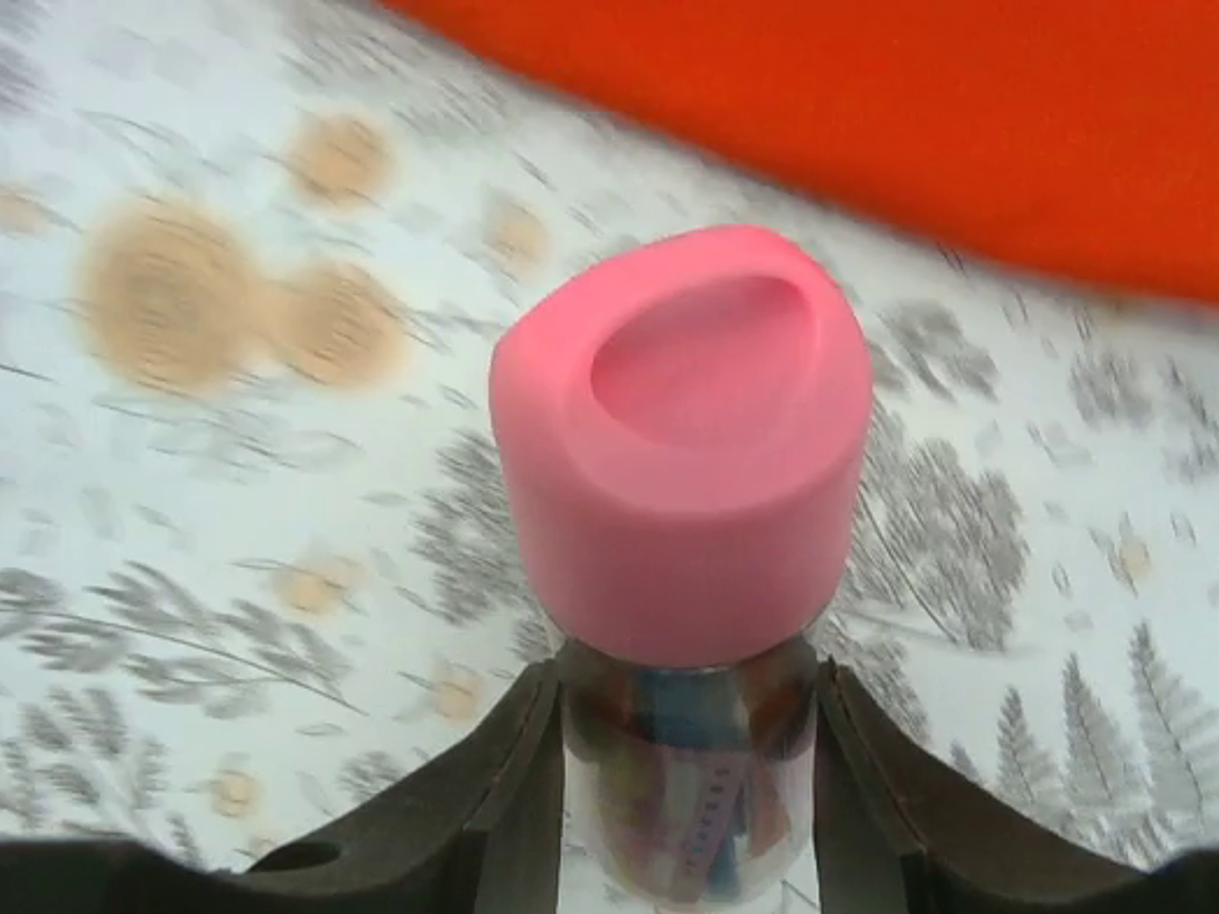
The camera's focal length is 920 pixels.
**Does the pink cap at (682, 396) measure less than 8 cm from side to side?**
yes

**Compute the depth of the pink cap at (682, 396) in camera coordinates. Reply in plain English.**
The distance from the camera to the pink cap at (682, 396) is 93 mm.

